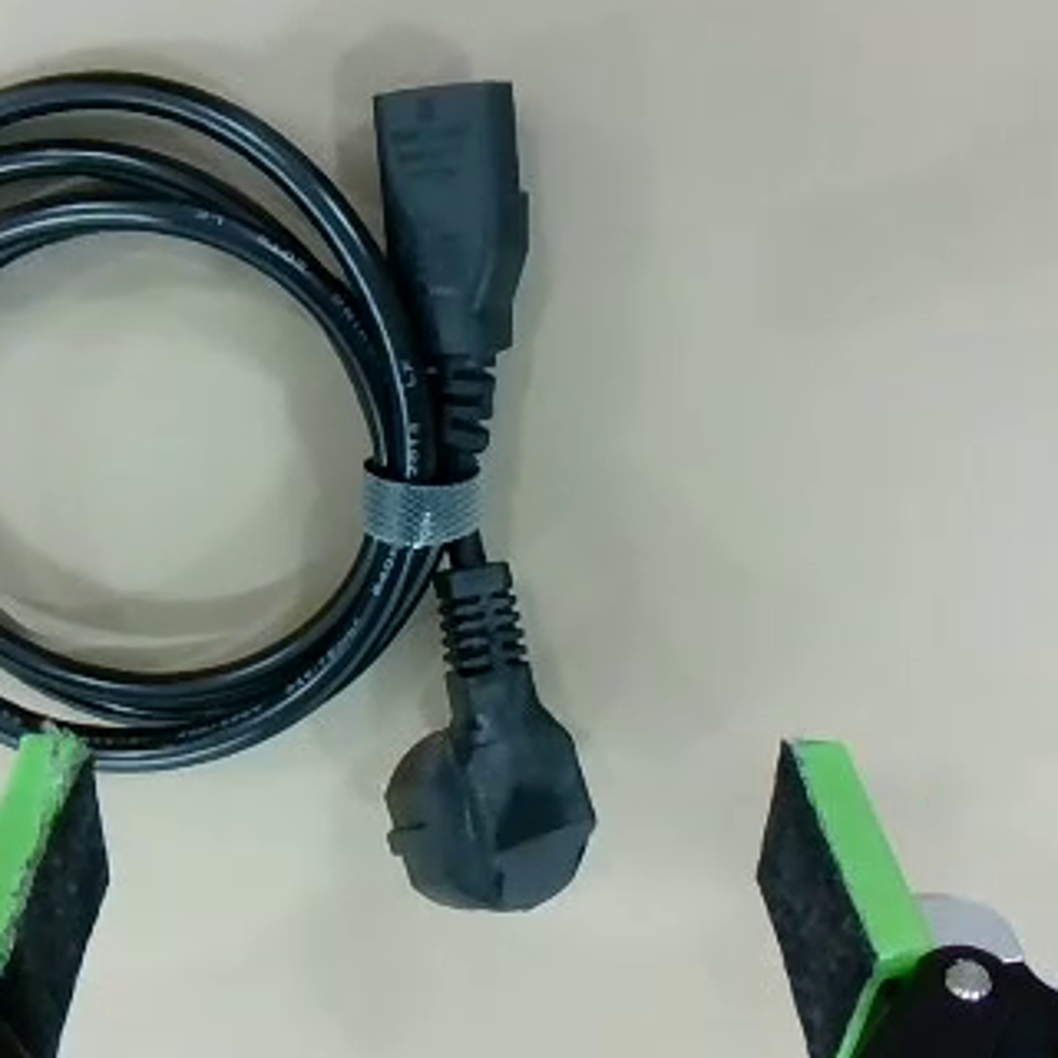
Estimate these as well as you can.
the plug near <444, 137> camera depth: 18.4 cm
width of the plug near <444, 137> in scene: 2.2 cm
